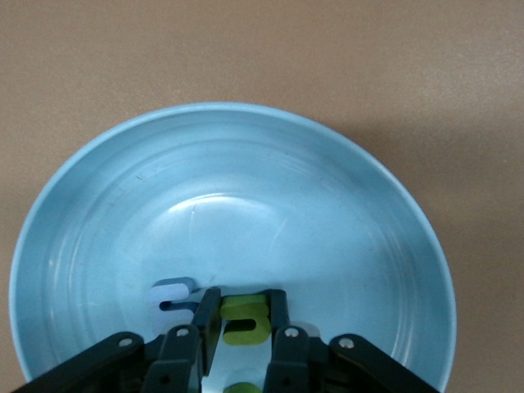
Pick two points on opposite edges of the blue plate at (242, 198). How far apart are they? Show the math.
Actual size: about 17.9 cm
Edge pixels: (19, 238), (441, 249)
Size in pixels = sqrt((441 - 19)^2 + (249 - 238)^2) = 422 px
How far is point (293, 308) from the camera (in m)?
0.16
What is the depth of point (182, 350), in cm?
10.6
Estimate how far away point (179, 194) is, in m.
0.15
